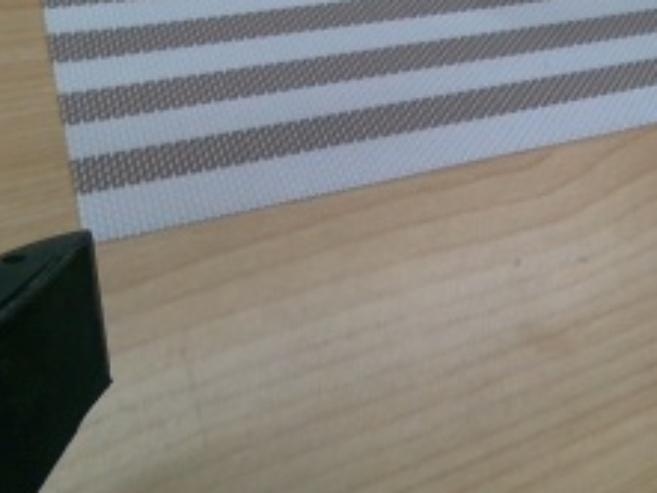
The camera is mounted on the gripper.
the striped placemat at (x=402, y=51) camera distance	0.204 m
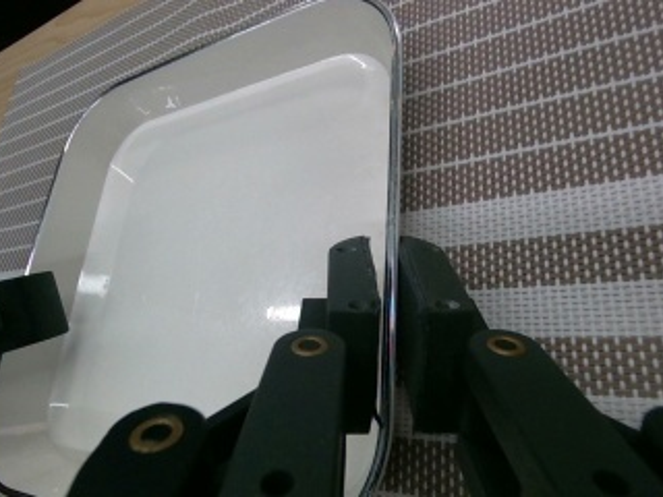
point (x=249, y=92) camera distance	0.172 m
